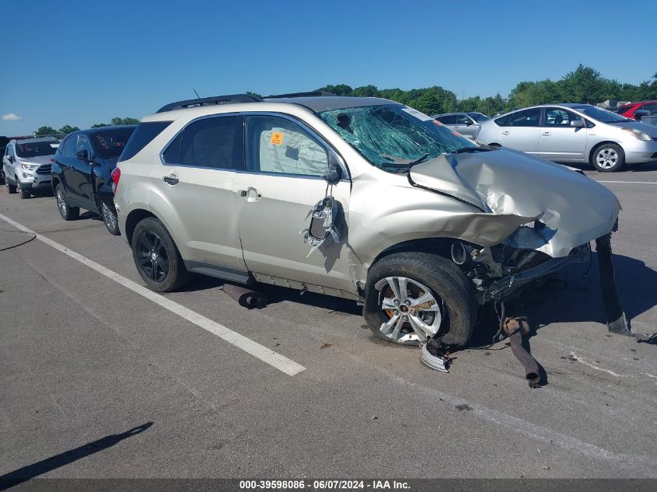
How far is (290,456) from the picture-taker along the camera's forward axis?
10.4 ft

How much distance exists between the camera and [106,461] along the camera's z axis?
3240mm

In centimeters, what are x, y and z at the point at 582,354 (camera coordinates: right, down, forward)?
(182, 77, 409)

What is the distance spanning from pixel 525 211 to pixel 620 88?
62131 millimetres

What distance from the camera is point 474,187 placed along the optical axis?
13.5 ft

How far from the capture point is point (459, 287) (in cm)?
398

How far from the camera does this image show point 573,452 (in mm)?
3010

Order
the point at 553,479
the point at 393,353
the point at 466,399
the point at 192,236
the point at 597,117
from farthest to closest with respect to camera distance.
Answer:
1. the point at 597,117
2. the point at 192,236
3. the point at 393,353
4. the point at 466,399
5. the point at 553,479

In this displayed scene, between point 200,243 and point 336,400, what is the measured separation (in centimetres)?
245

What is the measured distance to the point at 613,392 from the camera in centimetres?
357

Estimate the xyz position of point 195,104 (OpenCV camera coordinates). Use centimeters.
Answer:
(-139, -148, 600)

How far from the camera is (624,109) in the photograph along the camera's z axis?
2170cm

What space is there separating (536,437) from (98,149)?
8847 mm

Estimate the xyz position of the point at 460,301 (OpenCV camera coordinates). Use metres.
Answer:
(0.92, 0.38, 3.99)

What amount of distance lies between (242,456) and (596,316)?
10.3ft

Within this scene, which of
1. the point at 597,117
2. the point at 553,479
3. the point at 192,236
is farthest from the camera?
the point at 597,117

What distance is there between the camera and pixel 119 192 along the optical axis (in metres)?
6.28

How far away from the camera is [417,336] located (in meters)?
4.30

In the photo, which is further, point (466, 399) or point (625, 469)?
point (466, 399)

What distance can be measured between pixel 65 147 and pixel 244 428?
9450 mm

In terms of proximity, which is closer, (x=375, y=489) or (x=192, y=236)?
(x=375, y=489)

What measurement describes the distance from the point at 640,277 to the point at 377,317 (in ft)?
9.57

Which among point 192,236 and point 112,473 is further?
point 192,236
